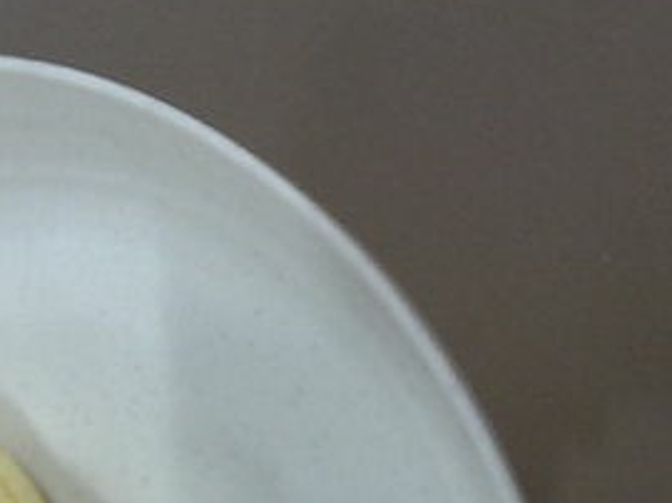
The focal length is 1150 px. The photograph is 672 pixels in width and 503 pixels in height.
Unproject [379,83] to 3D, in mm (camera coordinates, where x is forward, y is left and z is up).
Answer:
(249, -9, 36)

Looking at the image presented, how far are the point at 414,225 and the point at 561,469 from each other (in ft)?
0.191

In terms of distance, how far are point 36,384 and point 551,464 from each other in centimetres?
9.9

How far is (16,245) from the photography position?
221 millimetres

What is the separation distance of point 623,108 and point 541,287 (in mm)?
40

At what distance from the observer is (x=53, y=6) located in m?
0.283

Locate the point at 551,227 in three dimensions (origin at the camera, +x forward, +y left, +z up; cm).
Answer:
(23.4, -4.4, 0.5)

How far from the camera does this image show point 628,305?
0.749 feet

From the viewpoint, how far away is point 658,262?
226mm

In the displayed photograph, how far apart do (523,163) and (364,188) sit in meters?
0.035

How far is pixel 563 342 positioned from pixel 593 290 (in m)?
0.012

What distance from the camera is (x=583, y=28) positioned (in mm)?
229

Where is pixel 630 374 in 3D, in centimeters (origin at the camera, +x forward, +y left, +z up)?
(22.8, -5.9, -2.5)

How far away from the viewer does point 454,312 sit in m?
0.240

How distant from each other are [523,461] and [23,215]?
0.108m

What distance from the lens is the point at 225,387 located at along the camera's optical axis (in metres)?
0.208

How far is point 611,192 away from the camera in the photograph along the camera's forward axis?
0.229 metres

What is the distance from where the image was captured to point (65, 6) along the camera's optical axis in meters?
0.282
